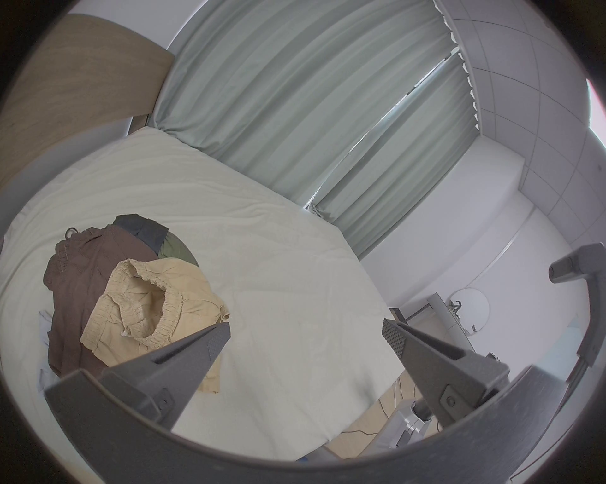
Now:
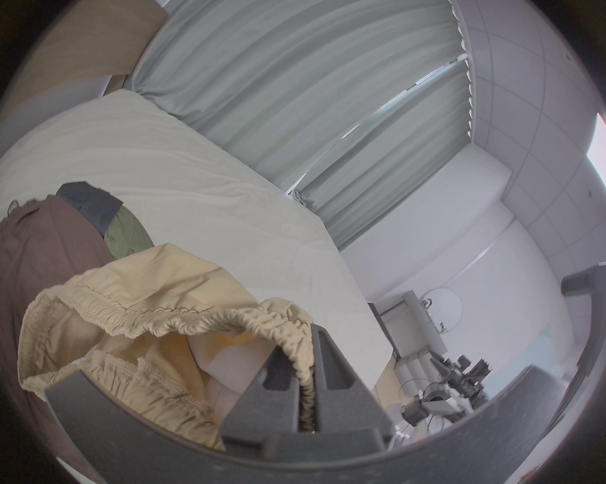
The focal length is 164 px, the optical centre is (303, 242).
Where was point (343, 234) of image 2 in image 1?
[363, 242]
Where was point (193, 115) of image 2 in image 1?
[213, 146]
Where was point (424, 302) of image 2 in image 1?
[451, 305]
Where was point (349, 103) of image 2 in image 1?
[352, 117]
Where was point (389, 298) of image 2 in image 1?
[415, 303]
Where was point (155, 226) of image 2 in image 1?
[195, 246]
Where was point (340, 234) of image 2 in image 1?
[359, 243]
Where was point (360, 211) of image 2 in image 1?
[377, 217]
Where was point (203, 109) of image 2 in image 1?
[220, 140]
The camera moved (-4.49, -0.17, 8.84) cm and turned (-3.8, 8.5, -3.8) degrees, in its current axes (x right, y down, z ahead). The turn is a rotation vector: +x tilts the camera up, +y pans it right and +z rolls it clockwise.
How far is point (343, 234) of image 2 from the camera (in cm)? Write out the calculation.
Same point in image 1: (363, 242)
Lens distortion: small
With the camera's turn undone = (363, 242) rotated by (3.8, -8.5, 3.8) degrees = (337, 234)
Shift in x = 337 − 343 = -6 px, too small to triangulate
Estimated depth ≈ 217.2 cm
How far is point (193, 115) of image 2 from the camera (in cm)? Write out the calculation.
Same point in image 1: (213, 146)
Lens distortion: too large to triangulate
Estimated depth ≈ 69.7 cm
